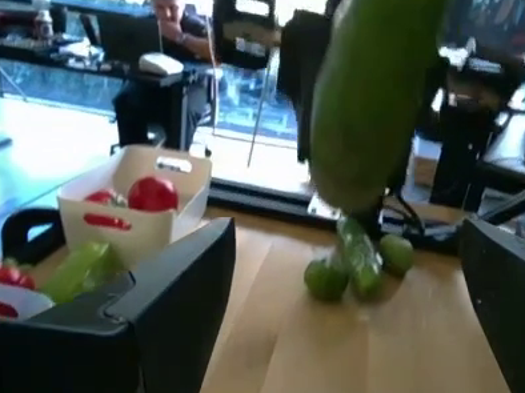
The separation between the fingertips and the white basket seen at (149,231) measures 42.8 centimetres.
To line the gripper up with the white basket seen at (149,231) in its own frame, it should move 19.5 centimetres to the left and 18.3 centimetres down.
